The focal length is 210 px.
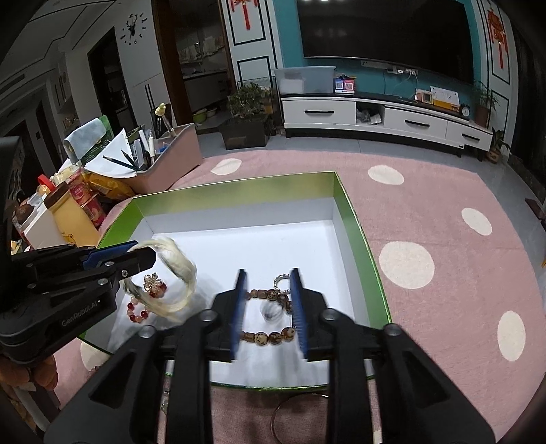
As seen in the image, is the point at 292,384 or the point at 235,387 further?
the point at 292,384

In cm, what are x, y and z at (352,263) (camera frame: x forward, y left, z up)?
(17.9, -7.5, -3.8)

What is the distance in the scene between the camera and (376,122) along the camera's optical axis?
4.676 feet

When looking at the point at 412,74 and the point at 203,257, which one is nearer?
the point at 203,257

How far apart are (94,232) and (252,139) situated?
1512mm

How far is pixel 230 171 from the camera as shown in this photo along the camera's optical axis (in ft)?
1.37

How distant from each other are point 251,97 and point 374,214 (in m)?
1.75

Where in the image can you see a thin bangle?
(297,410)

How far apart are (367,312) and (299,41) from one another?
2.04m

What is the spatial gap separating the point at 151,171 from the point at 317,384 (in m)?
0.42

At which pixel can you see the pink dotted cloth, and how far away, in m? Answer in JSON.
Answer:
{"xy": [427, 222], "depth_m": 0.238}

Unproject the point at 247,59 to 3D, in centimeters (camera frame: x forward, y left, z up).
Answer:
(154.8, 21.0, 152.8)

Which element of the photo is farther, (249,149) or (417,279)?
(249,149)

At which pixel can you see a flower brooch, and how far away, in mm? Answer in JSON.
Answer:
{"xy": [154, 283], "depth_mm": 206}

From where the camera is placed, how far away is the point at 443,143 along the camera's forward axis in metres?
1.24

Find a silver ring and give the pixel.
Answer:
[282, 282]

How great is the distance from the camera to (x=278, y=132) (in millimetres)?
1814

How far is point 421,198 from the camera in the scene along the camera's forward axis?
0.909ft

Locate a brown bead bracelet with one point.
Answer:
(268, 336)

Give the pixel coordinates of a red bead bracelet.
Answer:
(138,311)

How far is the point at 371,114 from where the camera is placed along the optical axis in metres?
1.43

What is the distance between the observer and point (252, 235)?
26.7 cm

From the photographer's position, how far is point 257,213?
26.4 centimetres
